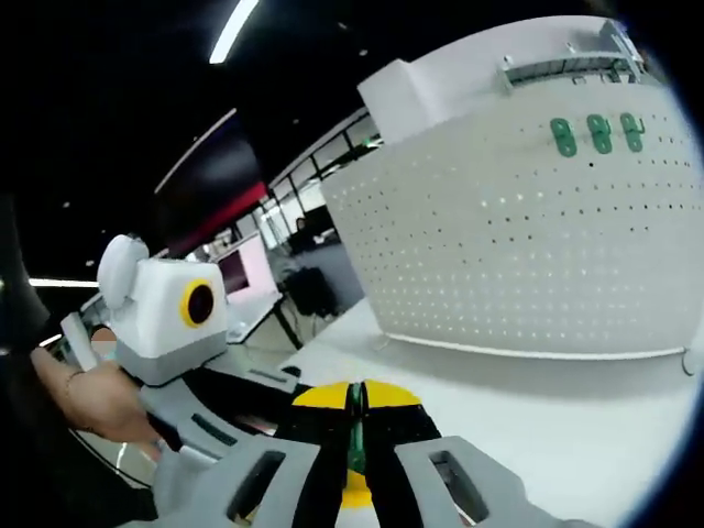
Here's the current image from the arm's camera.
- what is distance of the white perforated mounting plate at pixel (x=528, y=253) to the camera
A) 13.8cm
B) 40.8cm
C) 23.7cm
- C)
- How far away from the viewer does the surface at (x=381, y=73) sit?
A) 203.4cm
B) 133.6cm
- A)
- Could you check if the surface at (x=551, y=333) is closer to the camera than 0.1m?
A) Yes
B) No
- B)
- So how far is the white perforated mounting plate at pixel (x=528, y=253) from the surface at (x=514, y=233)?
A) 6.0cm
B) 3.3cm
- B)
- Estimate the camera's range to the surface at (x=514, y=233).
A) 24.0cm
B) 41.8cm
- A)
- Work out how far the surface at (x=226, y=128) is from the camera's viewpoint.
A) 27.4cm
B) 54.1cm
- B)
